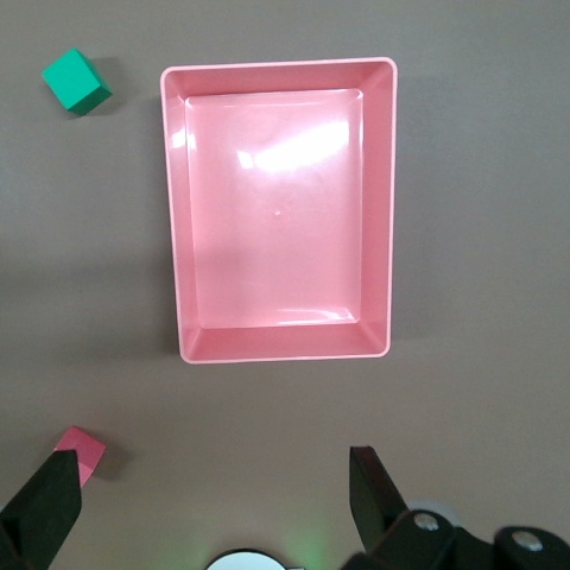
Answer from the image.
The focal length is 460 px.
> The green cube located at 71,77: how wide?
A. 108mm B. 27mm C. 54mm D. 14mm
C
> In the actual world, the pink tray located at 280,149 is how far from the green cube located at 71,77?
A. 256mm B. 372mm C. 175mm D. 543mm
A
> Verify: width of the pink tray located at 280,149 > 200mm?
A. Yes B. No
A
